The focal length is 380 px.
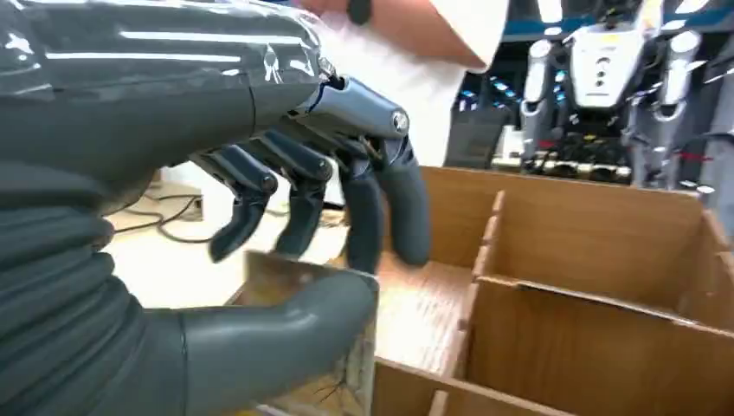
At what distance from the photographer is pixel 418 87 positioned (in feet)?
2.275

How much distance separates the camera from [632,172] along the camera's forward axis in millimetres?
1533

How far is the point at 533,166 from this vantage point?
1.731 metres

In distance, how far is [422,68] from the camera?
686mm

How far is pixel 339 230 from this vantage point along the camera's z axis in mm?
567

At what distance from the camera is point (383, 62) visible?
26.54 inches

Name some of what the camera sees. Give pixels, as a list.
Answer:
- box (589, 217)
- flat tan card (275, 281)

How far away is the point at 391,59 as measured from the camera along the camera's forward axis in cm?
67.5

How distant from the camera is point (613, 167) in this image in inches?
61.13
